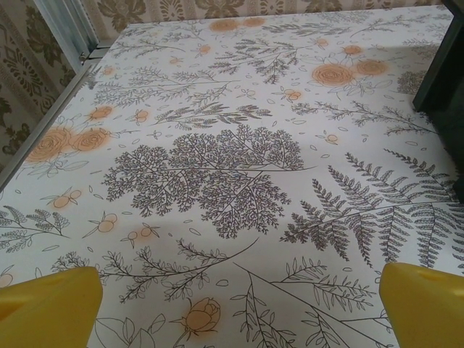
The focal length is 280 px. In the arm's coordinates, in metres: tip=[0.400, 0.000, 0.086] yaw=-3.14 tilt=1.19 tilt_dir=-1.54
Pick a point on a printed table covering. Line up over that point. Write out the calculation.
Printed table covering: pixel (239, 168)
Where the gripper would land: (251, 331)
Gap right in the picture ≈ -0.003 m
Gap up in the picture ≈ 0.111 m
Picture right, in the arm's axes = (cos(yaw), sin(yaw)) = (cos(-3.14), sin(-3.14)) = (-1.000, -0.002)
Picture up, in the arm's axes = (-sin(yaw), cos(yaw)) = (0.002, -1.000)
Move = gap right * picture right + gap up * picture up = -0.003 * (-1.000, -0.002) + 0.111 * (0.002, -1.000) = (0.003, -0.111) m
New position = tip + move = (0.400, 0.000) + (0.003, -0.111) = (0.403, -0.111) m
Length of the move = sqrt(0.003^2 + (-0.111)^2) = 0.111 m
Lined up already (within 0.02 m)? 0.111 >= 0.02, so no
